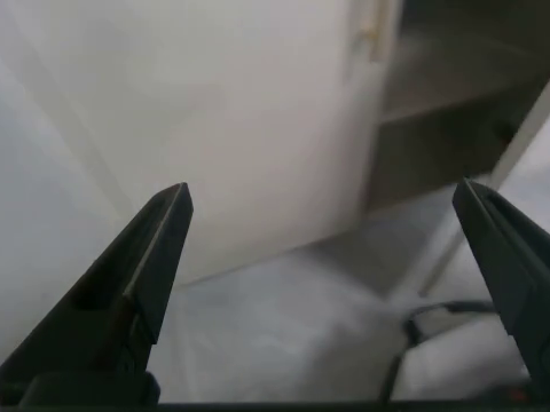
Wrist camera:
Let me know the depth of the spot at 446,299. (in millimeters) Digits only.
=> 851
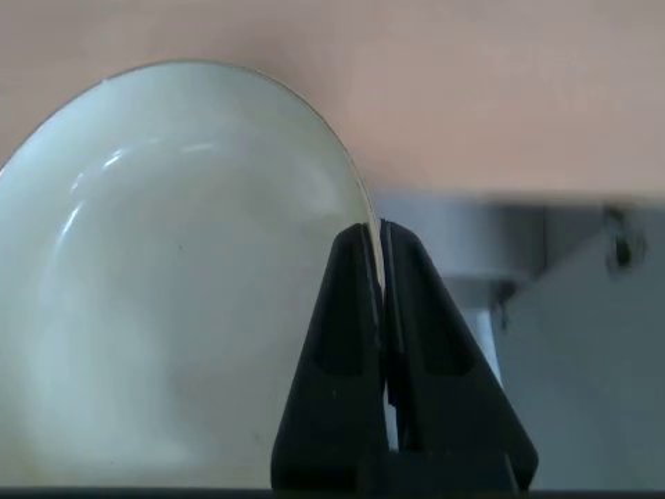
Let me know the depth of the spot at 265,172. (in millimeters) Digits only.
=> 160
